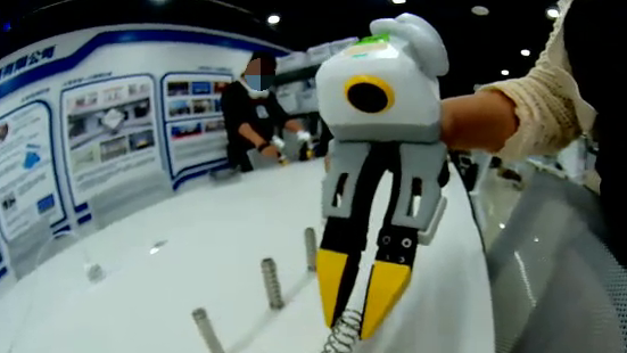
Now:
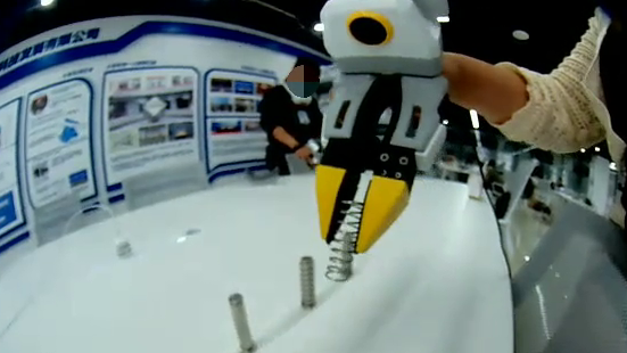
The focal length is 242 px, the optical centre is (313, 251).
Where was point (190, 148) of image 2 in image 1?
[152, 156]
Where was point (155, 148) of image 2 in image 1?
[117, 161]
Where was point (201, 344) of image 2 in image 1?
out of view
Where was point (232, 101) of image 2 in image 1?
[190, 103]
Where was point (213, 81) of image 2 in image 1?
[169, 85]
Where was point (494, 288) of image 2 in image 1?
[468, 265]
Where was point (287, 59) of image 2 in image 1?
[242, 55]
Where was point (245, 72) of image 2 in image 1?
[201, 72]
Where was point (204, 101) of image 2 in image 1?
[162, 107]
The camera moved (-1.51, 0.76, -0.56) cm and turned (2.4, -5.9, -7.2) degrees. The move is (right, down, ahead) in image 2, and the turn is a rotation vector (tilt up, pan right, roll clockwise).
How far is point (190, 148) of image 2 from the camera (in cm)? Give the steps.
Same point in image 1: (152, 156)
Lens distortion: too large to triangulate
Depth by eye ≈ 188.6 cm
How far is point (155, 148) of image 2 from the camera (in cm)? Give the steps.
Same point in image 1: (117, 161)
Lens distortion: too large to triangulate
Depth by eye ≈ 161.6 cm
